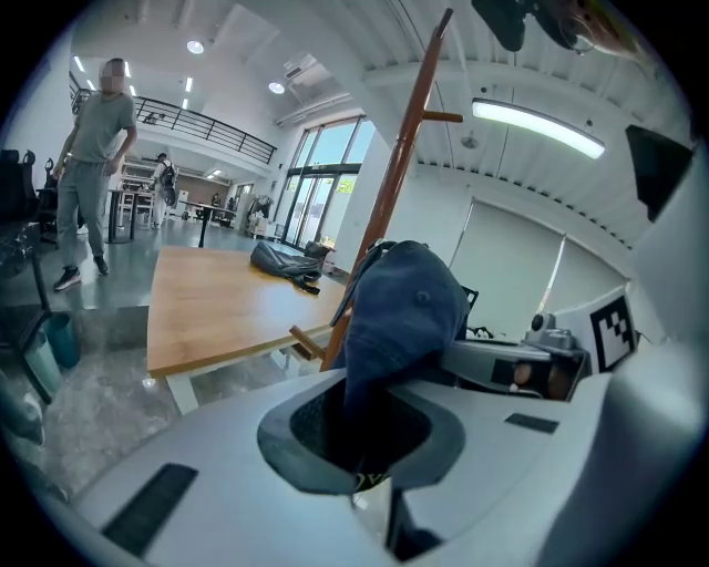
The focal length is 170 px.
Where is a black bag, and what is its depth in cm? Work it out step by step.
Pixel: (301, 270)
Edges: (253, 249), (318, 278)
Span in the image = sqrt((318 - 253)^2 + (278 - 249)^2) = 71 px
Real span ≈ 43.9 cm
Distance = focal length * real span / span in the image = 170 * 43.9 / 71 = 105.1 cm
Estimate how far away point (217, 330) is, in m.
0.352
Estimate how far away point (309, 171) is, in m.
4.529
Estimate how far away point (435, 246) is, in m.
2.704
